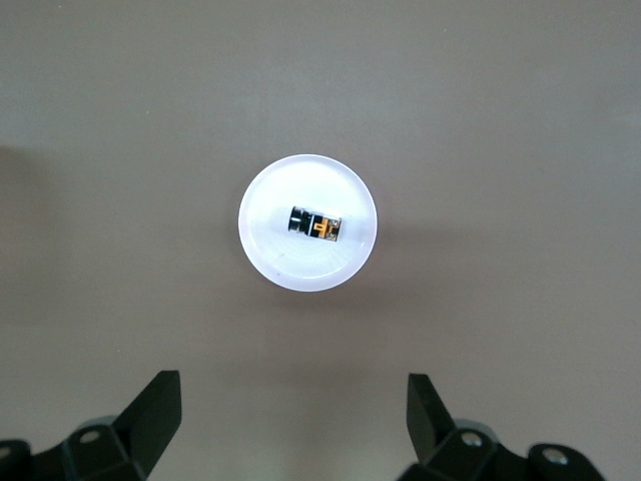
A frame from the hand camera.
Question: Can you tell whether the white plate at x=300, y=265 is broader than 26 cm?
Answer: no

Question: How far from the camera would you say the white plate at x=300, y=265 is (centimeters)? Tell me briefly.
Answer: Approximately 54.5 cm.

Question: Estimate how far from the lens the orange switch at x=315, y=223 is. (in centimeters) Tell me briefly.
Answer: It's about 50.0 cm away.

